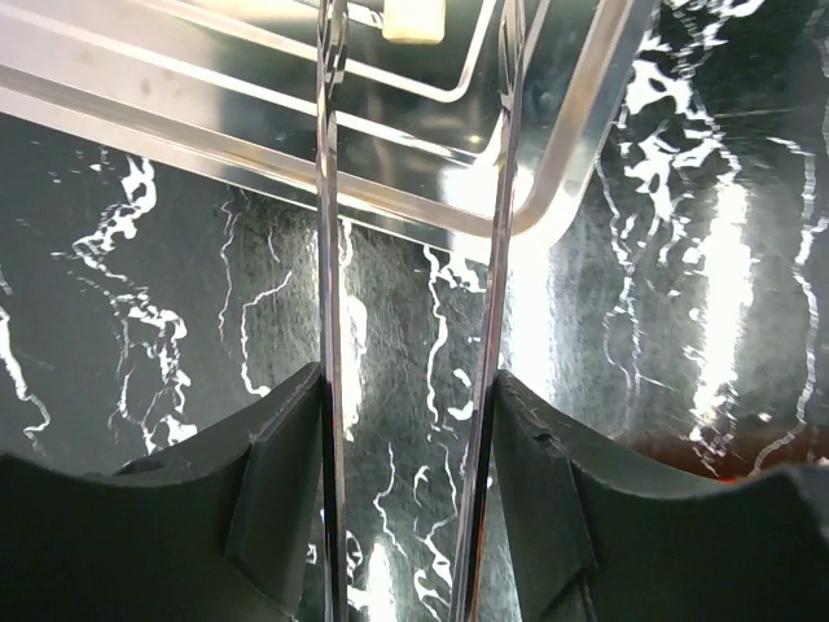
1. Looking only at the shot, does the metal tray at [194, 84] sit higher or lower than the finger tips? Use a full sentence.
The metal tray at [194, 84] is higher in the shot.
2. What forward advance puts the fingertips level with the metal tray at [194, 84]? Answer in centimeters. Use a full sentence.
Looking down the gripper's axis, the fingertips are behind the metal tray at [194, 84] by 14.7 centimeters.
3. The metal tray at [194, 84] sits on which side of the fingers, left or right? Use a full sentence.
The metal tray at [194, 84] is positioned to the gripper's left.
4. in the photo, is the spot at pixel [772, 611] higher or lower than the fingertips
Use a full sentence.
In the photo, the spot at pixel [772, 611] appears lower than the fingertips.
